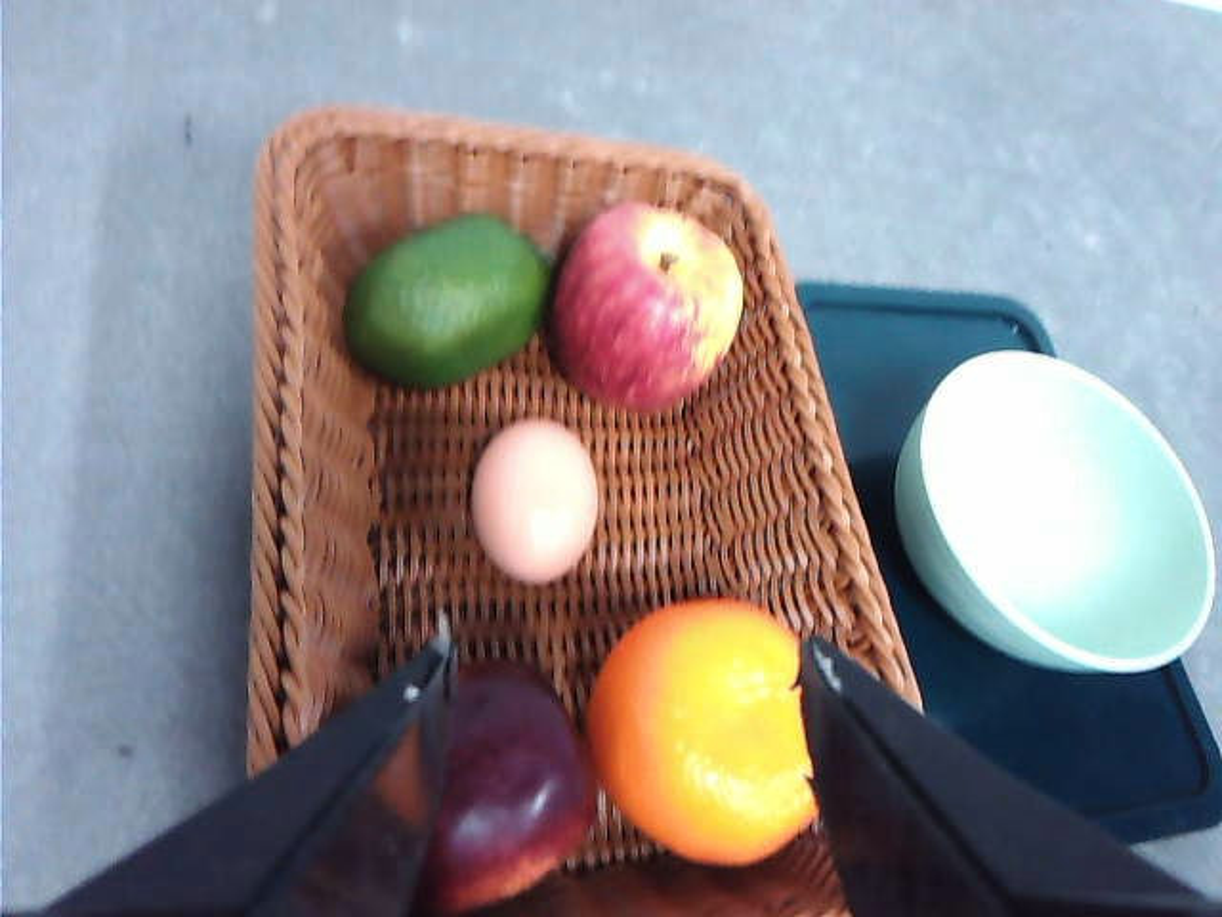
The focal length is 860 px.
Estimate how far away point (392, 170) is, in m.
0.331
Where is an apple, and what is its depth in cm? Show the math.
Position in the image: (646, 310)
Edge pixels: (614, 404), (678, 212)
Apparent size = √((678 − 614)² + (404 − 212)²) = 202 px
Actual size ≈ 7.7 cm
Distance from the camera = focal length × actual size ÷ apparent size = 860 × 7.7 ÷ 202 = 32.8 cm
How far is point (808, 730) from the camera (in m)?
0.125
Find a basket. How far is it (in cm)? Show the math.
Position in the image: (728, 497)
Edge pixels: (519, 128), (581, 710)
Apparent size = √((581 − 519)² + (710 − 128)²) = 585 px
Actual size ≈ 22.1 cm
Distance from the camera = focal length × actual size ÷ apparent size = 860 × 22.1 ÷ 585 = 32.5 cm
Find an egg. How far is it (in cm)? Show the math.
Position in the image: (537, 486)
Edge pixels: (535, 419), (535, 583)
Apparent size = 583 − 419 = 164 px
Actual size ≈ 5.9 cm
Distance from the camera = focal length × actual size ÷ apparent size = 860 × 5.9 ÷ 164 = 30.9 cm
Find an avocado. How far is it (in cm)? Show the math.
Position in the image: (447, 300)
Edge pixels: (351, 350), (540, 255)
Apparent size = √((540 − 351)² + (350 − 255)²) = 212 px
Actual size ≈ 7.6 cm
Distance from the camera = focal length × actual size ÷ apparent size = 860 × 7.6 ÷ 212 = 30.8 cm
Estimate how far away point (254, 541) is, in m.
0.240
